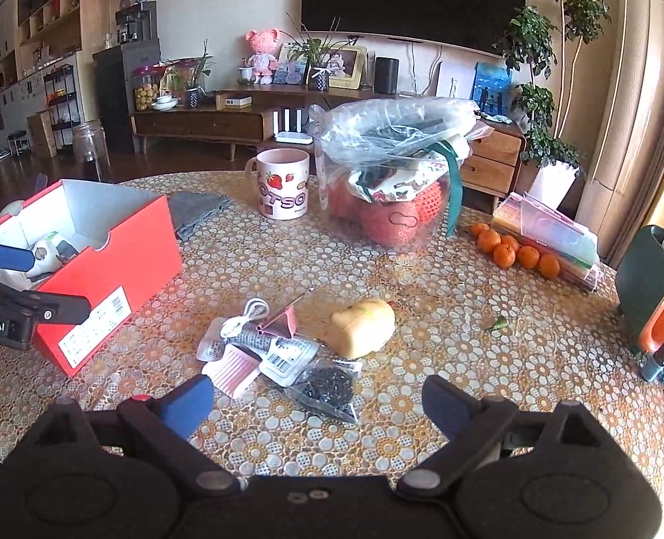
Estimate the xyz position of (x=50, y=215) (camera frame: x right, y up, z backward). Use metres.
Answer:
(-0.455, 0.100, -0.432)

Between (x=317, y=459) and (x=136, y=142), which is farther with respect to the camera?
(x=136, y=142)

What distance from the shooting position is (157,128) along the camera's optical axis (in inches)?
82.62

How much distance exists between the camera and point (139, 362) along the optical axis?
11.99 inches

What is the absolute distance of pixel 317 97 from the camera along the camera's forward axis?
1.845m

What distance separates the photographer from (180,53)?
2.042 meters

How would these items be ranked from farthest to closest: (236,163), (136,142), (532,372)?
(136,142) > (236,163) > (532,372)

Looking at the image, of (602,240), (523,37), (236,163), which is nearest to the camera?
(523,37)

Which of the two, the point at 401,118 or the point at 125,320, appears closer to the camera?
the point at 125,320

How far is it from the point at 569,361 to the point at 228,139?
6.786ft

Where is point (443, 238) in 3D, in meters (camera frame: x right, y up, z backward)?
(0.171, 0.050, -0.523)

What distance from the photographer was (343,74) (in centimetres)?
177.5

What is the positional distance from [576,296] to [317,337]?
388 millimetres

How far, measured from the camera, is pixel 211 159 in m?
2.072

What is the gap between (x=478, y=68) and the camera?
1.523 m

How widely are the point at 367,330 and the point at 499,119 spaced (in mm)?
1631

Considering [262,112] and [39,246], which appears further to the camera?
[262,112]

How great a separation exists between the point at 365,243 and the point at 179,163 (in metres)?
1.988

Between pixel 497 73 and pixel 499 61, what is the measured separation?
0.242 feet

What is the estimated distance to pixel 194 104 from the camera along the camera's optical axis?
1985mm

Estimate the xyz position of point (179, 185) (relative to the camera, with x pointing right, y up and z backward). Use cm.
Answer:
(-30.3, 17.4, -64.7)

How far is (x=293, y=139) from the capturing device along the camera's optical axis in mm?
1910

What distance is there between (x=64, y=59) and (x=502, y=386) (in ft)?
11.637
